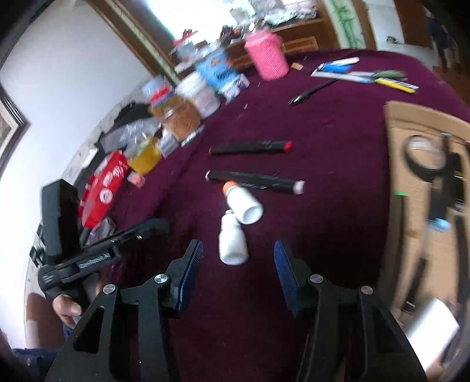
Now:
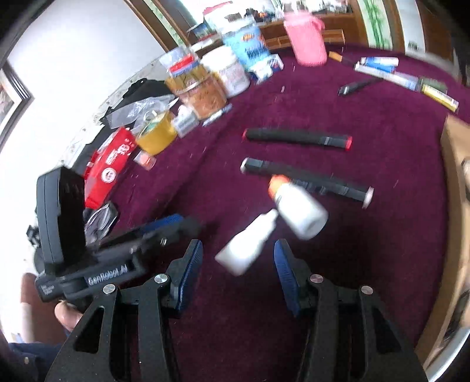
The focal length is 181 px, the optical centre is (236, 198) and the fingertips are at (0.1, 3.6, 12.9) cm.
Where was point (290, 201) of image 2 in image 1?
[234, 199]
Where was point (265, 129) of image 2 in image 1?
[226, 144]
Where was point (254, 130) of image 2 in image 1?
[218, 146]
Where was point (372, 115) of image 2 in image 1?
[319, 117]
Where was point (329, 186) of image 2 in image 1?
[266, 183]
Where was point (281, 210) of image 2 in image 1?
[230, 207]
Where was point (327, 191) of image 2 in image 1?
[266, 188]
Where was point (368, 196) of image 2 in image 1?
[297, 187]
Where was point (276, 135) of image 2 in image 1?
[232, 148]
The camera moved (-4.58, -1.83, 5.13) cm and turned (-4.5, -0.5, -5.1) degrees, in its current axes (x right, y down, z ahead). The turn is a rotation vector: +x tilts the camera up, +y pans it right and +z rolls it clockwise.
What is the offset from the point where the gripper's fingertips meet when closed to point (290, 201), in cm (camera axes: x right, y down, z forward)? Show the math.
Match in image 1: (234, 199)
Lens distortion: small
With the camera's turn undone = (234, 199) rotated by (4.5, 0.5, 5.1) degrees = (236, 185)
Parallax in x = 236 − 290 = -54 px
Pixels from centre = 236 − 236 = 0 px
Depth = (focal length × move right − pixels from centre × move ahead) ÷ parallax = (181 × (-4.58) − 0 × 5.13) ÷ (-54) = (-828.98 − 0) ÷ (-54) = -828.98 ÷ (-54) = 15.4 cm
Right of the camera = (x − centre x) × depth ÷ focal length = (290 − 236) × 15.4 ÷ 181 = 4.6 cm
Down from the camera = (y − centre y) × depth ÷ focal length = (201 − 198) × 15.4 ÷ 181 = 0.3 cm
From the fingertips = (right, down, depth) − fingertips = (4.6, 0.3, 15.4) − (0.1, 3.6, 12.9) = (4.5, -3.3, 2.5) cm
Between the fingers? no
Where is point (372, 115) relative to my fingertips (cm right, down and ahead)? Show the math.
Match in image 1: (319, 117)
Lens distortion: too large to triangulate
Depth by eye ≈ 17.6 cm
Right of the camera ≈ 18.9 cm
Down from the camera ≈ -11.5 cm
From the fingertips = (right, down, depth) − fingertips = (18.9, -11.5, 17.6) − (0.1, 3.6, 12.9) = (18.8, -15.1, 4.7) cm
Between the fingers? no
